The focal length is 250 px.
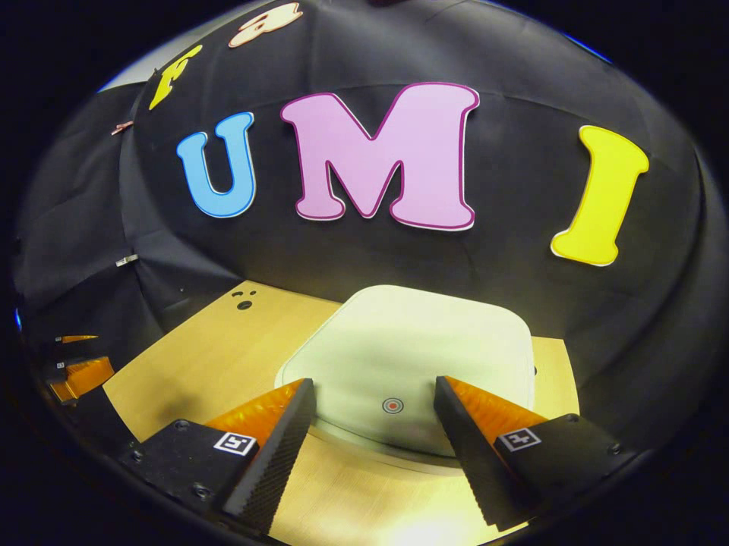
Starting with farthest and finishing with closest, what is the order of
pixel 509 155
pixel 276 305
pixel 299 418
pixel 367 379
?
pixel 276 305, pixel 509 155, pixel 367 379, pixel 299 418

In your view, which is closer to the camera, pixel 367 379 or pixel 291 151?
pixel 367 379

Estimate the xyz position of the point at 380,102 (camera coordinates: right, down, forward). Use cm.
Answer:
(2.2, -31.4, 30.3)

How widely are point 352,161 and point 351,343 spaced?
34.5cm

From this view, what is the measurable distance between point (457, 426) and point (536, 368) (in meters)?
0.505

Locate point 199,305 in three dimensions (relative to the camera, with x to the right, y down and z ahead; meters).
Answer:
(-0.712, 0.153, 0.867)

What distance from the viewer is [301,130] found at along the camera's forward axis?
0.379 metres

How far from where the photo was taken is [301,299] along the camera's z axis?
745 millimetres

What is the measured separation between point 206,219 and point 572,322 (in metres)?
1.060

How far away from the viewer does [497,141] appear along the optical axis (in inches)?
10.80

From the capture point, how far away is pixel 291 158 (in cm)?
42.7

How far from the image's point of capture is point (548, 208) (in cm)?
30.0

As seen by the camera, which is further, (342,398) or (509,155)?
(509,155)

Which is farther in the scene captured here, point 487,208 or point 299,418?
point 487,208

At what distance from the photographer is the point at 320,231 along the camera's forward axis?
0.525 meters

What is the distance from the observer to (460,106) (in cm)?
26.0

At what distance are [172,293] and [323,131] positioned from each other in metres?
0.941

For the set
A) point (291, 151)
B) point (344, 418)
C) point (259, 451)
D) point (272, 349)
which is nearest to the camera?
point (259, 451)

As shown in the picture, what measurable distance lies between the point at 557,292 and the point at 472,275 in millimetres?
193

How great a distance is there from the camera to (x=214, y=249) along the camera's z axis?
741mm

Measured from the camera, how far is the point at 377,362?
0.584ft

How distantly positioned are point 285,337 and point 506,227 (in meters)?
0.572

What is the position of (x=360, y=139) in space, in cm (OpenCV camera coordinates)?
(-0.9, -25.6, 35.6)
